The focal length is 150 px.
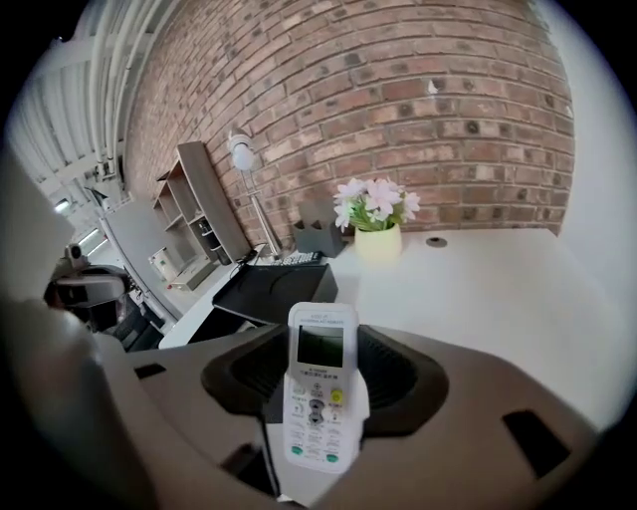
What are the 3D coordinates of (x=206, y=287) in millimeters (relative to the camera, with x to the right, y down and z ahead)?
(-515, 148, 567)

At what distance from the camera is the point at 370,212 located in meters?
0.30

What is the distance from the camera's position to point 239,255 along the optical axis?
0.71 meters

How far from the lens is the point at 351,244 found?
0.48 meters

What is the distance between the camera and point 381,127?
306mm

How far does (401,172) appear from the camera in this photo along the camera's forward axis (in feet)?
1.16

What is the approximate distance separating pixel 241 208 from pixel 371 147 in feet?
2.00

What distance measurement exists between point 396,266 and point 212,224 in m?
0.73

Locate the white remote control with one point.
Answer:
(321,392)

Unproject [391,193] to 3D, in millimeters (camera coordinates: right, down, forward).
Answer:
(138, -120, 272)

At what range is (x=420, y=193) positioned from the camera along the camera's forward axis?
14.35 inches

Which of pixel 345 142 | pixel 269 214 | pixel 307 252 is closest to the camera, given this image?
pixel 345 142

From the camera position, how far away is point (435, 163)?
30.4 centimetres

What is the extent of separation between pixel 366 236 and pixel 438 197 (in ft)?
0.82

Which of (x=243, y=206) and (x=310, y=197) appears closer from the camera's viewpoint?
(x=310, y=197)

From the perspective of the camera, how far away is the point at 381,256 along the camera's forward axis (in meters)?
0.36

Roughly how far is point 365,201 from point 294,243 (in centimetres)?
34.2

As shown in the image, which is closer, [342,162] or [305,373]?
[305,373]
